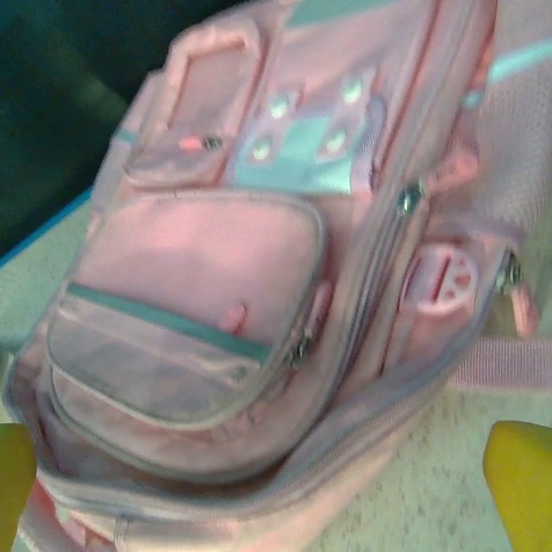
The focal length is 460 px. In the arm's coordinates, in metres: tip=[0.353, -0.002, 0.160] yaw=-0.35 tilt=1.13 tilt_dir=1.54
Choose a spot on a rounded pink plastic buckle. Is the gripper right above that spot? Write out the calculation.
Rounded pink plastic buckle: at (441, 280)
Where the gripper would land: (447, 508)
Gap right in the image ≈ 0.028 m
Gap up in the image ≈ 0.088 m
Image right, in the arm's axes = (cos(yaw), sin(yaw)) = (cos(-0.35), sin(-0.35)) = (0.939, -0.343)
Image up, in the arm's axes = (-sin(yaw), cos(yaw)) = (0.343, 0.939)
Move = gap right × image right + gap up × image up = 0.028 × (0.939, -0.343) + 0.088 × (0.343, 0.939) = (0.056, 0.073) m
Goal = tip + move = (0.353, -0.002) + (0.056, 0.073) = (0.409, 0.071) m
Distance to move = √(0.056² + 0.073²) = 0.092 m
Lined up (within 0.02 m)? 0.092 ≥ 0.02, so no
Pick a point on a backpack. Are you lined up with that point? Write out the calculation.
Backpack: at (320, 191)
Where the gripper would land: (447, 508)
Gap right in the image ≈ -0.021 m
Gap up in the image ≈ 0.159 m
Image right, in the arm's axes = (cos(yaw), sin(yaw)) = (cos(-0.35), sin(-0.35)) = (0.939, -0.343)
Image up, in the arm's axes = (-sin(yaw), cos(yaw)) = (0.343, 0.939)
Move = gap right × image right + gap up × image up = -0.021 × (0.939, -0.343) + 0.159 × (0.343, 0.939) = (0.035, 0.157) m
Goal = tip + move = (0.353, -0.002) + (0.035, 0.157) = (0.388, 0.155) m
Distance to move = √(0.035² + 0.157²) = 0.161 m
Lined up (within 0.02 m)? 0.161 ≥ 0.02, so no
